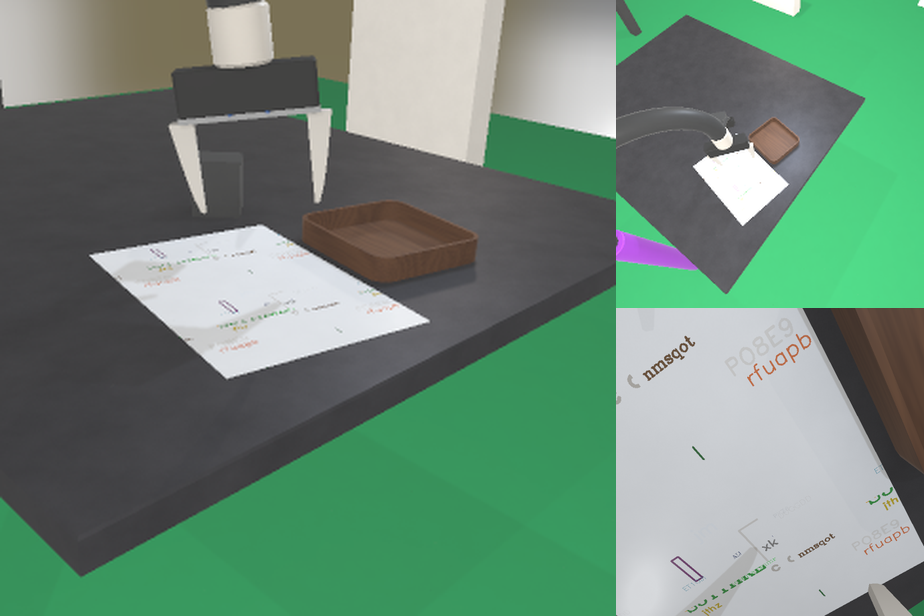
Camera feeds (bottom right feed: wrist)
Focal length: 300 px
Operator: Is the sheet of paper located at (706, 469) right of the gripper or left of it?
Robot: left
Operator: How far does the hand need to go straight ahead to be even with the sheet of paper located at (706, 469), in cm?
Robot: 7.4
